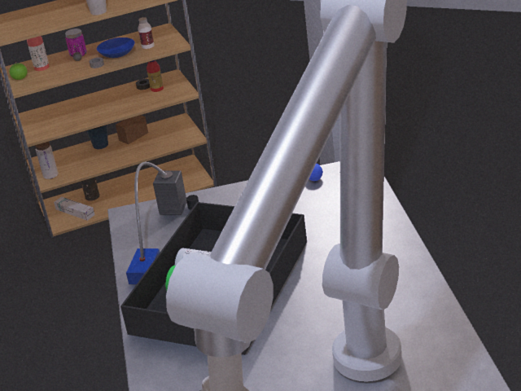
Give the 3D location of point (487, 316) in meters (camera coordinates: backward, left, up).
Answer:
(-3.234, -0.739, -0.394)

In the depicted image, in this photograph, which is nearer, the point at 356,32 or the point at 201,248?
the point at 356,32

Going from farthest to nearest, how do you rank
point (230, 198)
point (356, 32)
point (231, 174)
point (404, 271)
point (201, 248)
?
point (231, 174) > point (230, 198) > point (201, 248) > point (404, 271) > point (356, 32)

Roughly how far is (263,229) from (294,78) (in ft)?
11.70

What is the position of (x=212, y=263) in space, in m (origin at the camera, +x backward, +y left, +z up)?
(-1.301, 0.062, -0.089)

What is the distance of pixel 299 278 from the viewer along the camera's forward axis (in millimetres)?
2111

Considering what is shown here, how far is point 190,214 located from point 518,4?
344.5 centimetres

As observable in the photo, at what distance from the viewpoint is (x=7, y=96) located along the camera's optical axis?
3873 millimetres

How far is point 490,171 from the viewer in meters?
3.95

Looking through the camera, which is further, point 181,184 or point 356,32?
point 181,184

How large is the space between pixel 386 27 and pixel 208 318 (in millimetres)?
555

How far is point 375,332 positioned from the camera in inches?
70.97

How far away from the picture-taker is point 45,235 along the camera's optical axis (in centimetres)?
394.2

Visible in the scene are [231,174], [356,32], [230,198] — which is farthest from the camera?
[231,174]

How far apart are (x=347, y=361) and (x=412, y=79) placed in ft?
9.95

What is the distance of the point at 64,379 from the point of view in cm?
322.3

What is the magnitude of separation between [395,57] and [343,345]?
10.586ft

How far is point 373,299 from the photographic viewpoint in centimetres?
172.2

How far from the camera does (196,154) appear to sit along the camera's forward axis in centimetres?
433.9

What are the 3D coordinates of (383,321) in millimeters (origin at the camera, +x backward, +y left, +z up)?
(-1813, -225, -230)

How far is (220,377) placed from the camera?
1347mm

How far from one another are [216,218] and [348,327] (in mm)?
565
